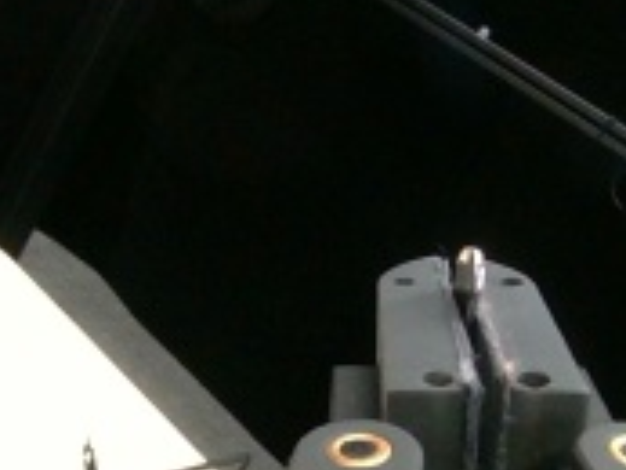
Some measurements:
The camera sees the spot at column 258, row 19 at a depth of 1.55 meters.
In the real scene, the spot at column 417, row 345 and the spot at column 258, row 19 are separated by 1.53 meters, point to point.
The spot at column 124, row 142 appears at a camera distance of 1.73 meters.
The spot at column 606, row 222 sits 1.17 meters from the camera.
